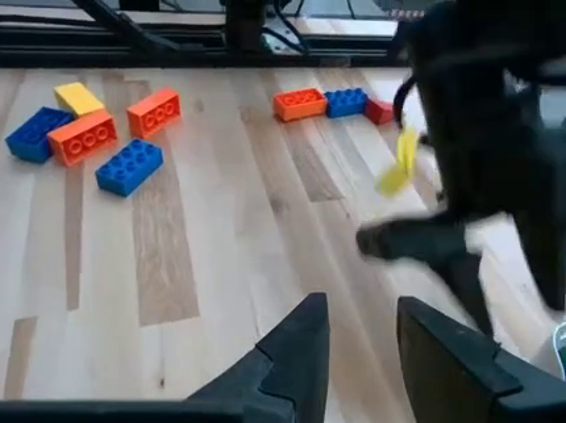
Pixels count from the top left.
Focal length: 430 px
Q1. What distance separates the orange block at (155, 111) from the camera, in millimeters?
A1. Around 489 mm.

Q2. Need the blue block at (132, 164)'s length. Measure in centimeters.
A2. close to 6.8 cm

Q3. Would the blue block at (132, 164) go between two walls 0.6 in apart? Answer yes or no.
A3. no

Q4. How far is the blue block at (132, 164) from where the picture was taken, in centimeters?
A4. About 42.8 cm.

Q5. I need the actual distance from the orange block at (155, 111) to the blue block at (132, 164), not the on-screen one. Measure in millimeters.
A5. Close to 95 mm.

